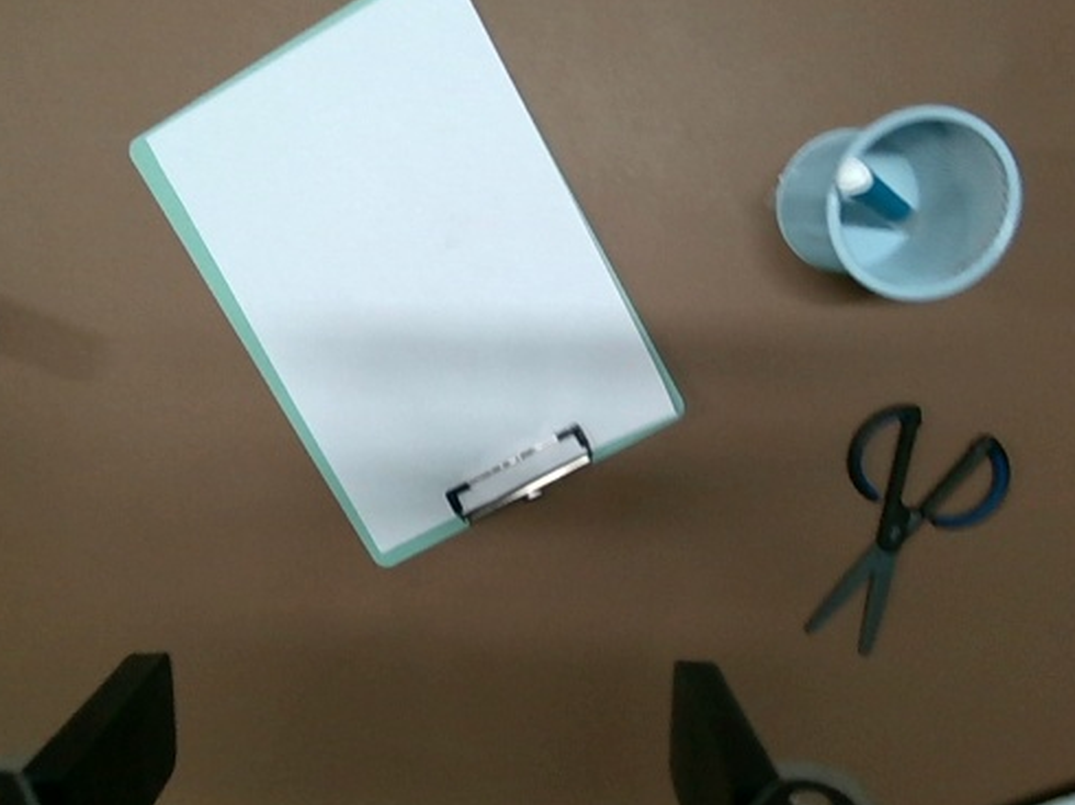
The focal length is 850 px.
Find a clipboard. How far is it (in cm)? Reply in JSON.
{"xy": [371, 205], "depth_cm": 51.2}
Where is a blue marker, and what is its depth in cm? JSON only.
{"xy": [858, 183], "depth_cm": 37.4}
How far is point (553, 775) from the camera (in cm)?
57.3
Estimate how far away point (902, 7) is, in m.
0.476
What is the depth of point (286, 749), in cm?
58.2
